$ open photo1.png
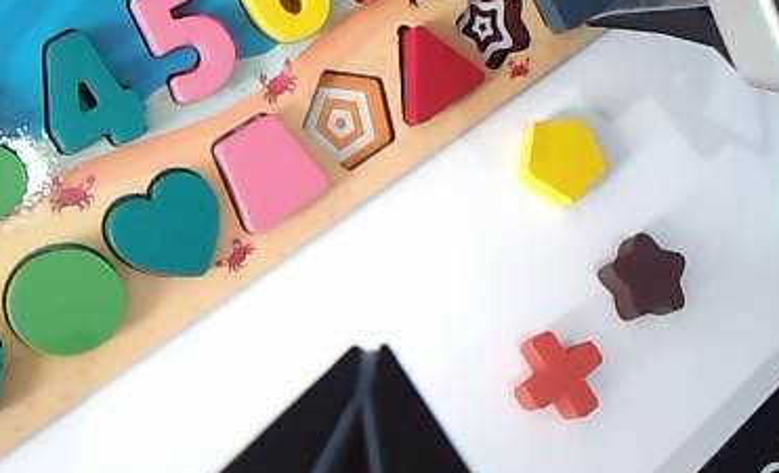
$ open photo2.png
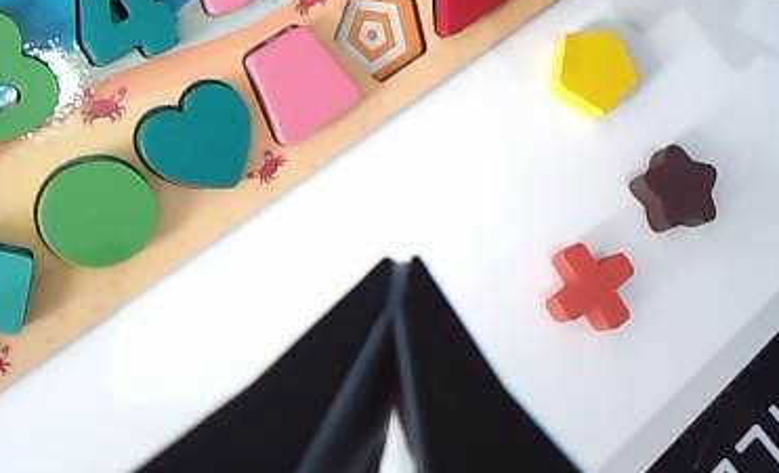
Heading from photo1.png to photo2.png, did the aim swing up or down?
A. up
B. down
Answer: B.
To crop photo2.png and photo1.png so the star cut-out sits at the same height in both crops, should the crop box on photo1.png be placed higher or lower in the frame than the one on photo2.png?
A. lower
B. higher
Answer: A.
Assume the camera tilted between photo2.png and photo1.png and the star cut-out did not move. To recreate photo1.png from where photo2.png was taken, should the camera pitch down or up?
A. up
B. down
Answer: A.
